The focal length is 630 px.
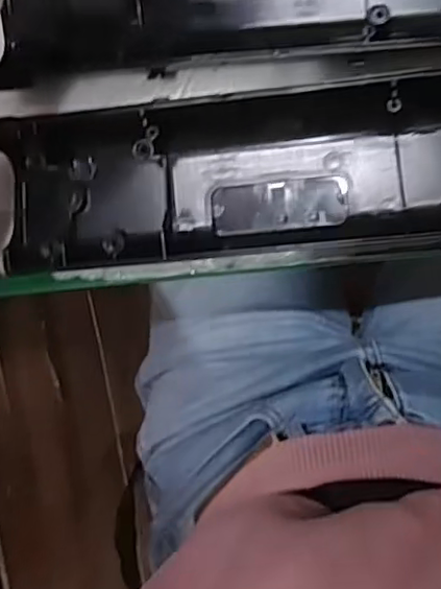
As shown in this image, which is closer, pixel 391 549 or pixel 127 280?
pixel 391 549

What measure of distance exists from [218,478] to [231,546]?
147 millimetres

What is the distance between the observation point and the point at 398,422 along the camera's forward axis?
1.302 feet

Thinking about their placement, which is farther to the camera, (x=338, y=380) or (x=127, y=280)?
(x=338, y=380)

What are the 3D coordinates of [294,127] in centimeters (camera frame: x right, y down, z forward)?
(3.4, -7.6, 27.9)

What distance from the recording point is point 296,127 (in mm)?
279

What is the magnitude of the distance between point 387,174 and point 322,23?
0.075m

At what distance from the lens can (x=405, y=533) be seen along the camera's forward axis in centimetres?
28.6

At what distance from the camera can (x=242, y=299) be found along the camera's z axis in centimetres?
50.9

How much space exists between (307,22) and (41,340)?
0.557 meters

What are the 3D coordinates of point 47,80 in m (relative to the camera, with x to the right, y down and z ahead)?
(-0.083, -0.103, 0.298)

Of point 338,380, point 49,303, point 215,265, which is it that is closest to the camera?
point 215,265

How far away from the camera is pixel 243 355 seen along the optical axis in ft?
1.599

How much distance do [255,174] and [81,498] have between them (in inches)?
22.01

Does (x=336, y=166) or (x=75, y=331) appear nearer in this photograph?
(x=336, y=166)

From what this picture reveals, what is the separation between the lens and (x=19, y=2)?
0.287 metres

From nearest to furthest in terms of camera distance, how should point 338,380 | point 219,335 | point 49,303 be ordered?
point 338,380 → point 219,335 → point 49,303

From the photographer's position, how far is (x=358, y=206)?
0.888 ft

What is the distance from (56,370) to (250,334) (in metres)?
0.337

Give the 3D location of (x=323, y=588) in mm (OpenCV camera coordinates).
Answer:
(39, 105, 257)

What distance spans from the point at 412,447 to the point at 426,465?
1.2 centimetres

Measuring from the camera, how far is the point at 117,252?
292 millimetres

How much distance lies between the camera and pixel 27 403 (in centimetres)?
70.3
